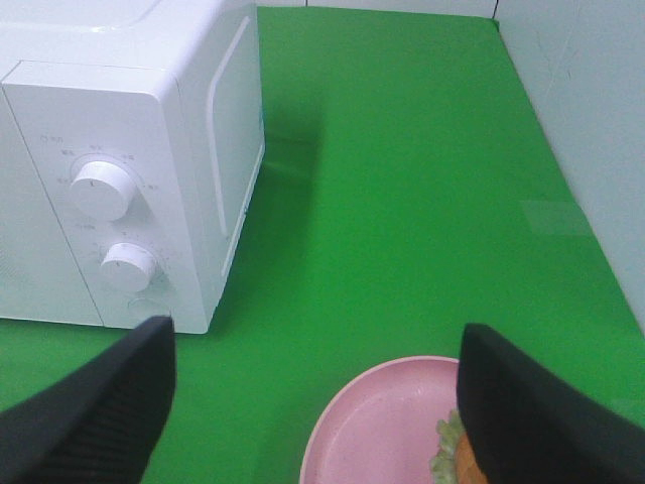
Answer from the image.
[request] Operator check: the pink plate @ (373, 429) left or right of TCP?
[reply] right
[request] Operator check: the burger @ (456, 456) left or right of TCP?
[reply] right
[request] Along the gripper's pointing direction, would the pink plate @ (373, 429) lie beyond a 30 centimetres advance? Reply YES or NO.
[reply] NO
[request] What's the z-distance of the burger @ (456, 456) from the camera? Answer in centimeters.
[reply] approximately 32.0 centimetres
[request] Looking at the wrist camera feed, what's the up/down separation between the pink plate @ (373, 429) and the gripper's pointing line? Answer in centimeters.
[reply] down by 21.7 centimetres
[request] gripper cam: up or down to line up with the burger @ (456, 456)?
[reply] down
